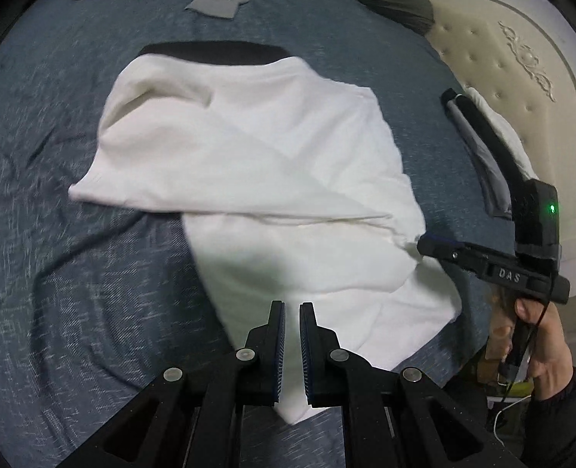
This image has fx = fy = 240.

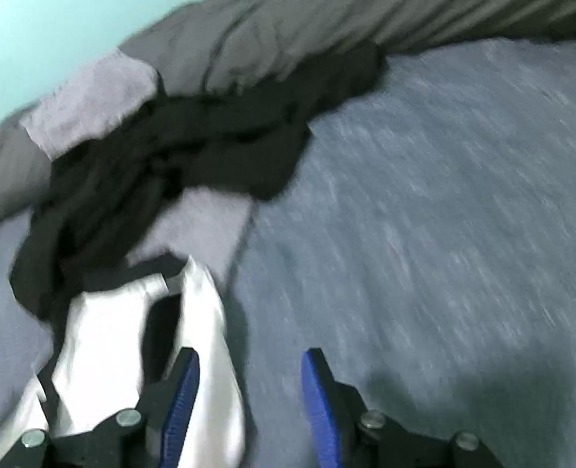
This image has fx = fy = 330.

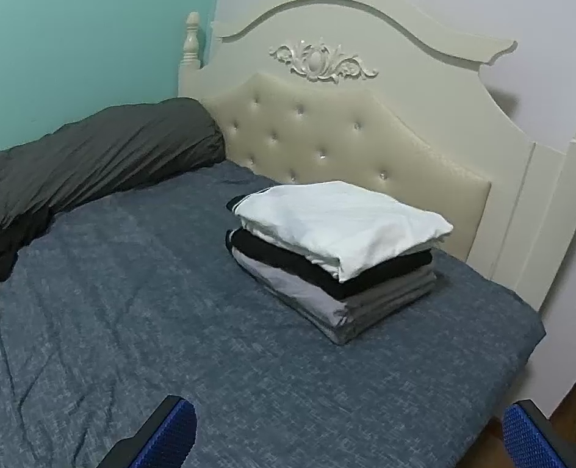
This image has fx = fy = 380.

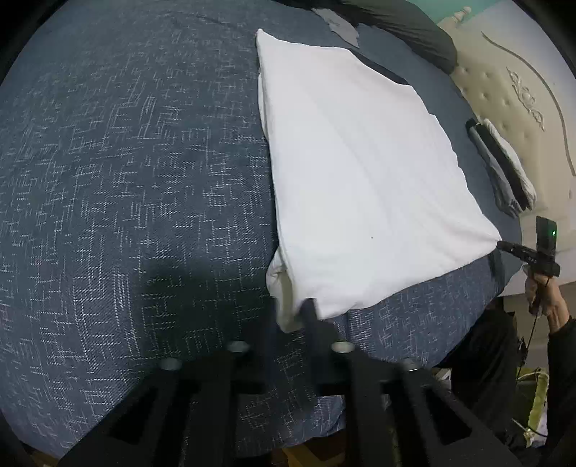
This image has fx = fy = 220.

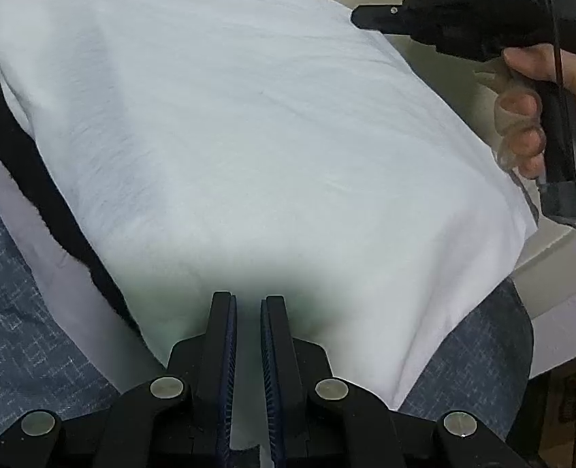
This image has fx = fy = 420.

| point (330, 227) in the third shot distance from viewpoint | 583 mm |
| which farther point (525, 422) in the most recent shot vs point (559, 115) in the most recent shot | point (525, 422) in the most recent shot |
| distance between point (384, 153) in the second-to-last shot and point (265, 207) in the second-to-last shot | 167 mm |
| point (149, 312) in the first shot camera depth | 155 mm |
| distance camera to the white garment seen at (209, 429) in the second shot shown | 149 mm |
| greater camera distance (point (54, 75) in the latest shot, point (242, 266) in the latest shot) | point (54, 75) in the latest shot |
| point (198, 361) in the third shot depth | 562 mm |
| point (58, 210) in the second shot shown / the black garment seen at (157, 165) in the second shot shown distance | 133 mm |
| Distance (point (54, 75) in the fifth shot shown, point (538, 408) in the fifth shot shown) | 1647 mm |
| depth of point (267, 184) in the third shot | 1189 mm |
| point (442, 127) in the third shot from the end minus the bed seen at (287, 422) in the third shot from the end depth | 301 mm |
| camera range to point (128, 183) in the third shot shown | 1133 mm |
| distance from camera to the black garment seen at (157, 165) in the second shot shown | 322 mm |
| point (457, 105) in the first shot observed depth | 464 mm |
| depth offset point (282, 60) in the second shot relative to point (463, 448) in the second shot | 373 mm |
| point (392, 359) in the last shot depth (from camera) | 137 mm |
